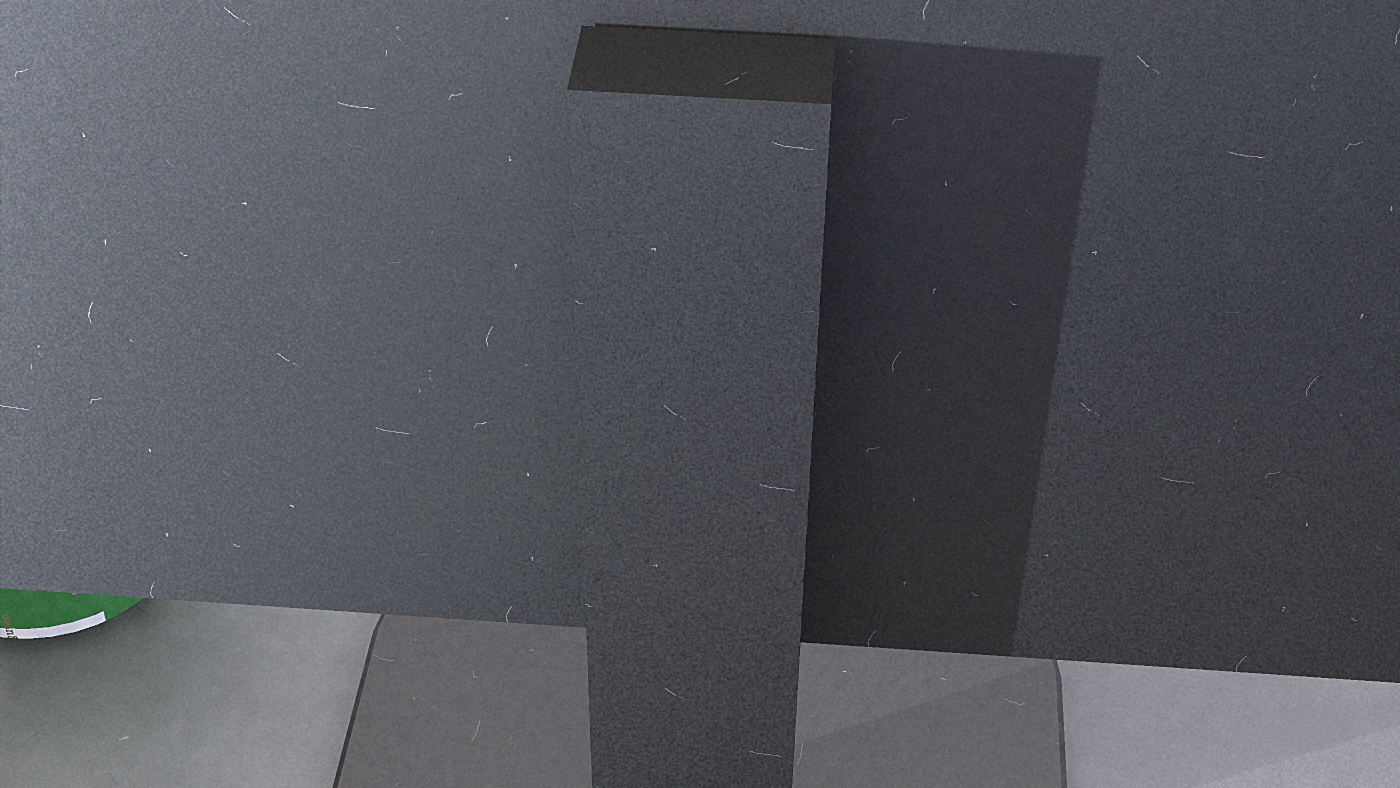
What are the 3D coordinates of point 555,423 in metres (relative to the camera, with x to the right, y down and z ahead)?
(-0.036, 0.007, 0.561)

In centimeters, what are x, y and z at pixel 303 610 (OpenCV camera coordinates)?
(-13.1, 7.1, 73.2)

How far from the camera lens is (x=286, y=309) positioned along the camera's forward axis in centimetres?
54.4

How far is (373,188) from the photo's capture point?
20.35 inches

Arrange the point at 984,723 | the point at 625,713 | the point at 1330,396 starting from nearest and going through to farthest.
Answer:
1. the point at 1330,396
2. the point at 625,713
3. the point at 984,723

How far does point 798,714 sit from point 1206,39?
287 millimetres

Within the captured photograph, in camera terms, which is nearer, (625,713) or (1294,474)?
(1294,474)

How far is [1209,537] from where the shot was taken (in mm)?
569

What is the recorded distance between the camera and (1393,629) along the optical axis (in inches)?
23.04

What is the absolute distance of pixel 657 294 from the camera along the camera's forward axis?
0.497 m

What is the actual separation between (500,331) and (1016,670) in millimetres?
241

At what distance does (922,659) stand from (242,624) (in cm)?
22.1

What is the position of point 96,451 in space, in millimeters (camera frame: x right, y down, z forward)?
(-158, 15, 581)

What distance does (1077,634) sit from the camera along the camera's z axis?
1.957 feet

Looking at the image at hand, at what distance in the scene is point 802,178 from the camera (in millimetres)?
472

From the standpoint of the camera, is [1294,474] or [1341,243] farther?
[1294,474]

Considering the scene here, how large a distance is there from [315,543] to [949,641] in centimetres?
17.3

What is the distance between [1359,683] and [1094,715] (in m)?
0.088

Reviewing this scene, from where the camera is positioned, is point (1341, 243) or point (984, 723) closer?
point (1341, 243)

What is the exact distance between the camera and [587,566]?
556mm

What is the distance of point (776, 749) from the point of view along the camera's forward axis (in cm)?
59.7

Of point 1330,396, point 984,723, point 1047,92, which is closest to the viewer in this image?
point 1047,92

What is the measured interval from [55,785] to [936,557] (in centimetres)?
28.5
